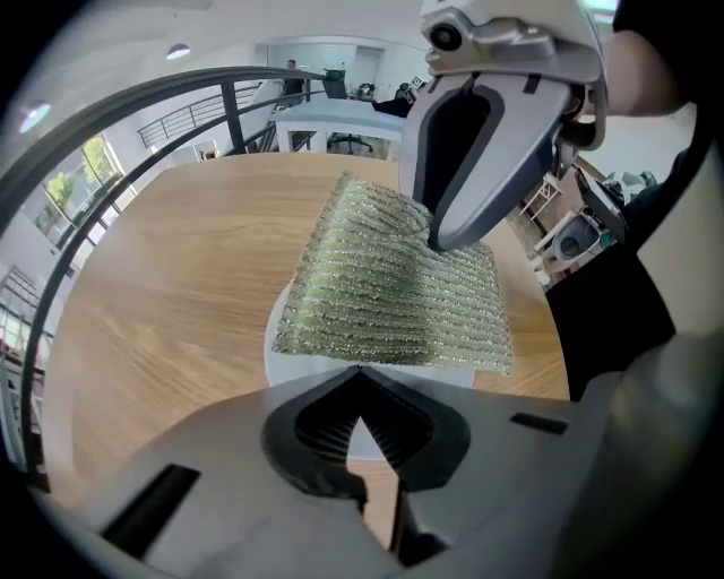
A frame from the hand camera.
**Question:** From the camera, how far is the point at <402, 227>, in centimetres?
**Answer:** That's 9.7 cm.

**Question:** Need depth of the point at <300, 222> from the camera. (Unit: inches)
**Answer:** The depth is 7.1 in.

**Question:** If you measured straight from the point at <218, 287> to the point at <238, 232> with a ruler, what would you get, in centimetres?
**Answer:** Just about 7.1 cm.

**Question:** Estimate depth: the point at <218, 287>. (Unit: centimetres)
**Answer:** I'd say 13.2 cm.

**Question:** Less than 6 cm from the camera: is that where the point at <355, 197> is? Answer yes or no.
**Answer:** No.

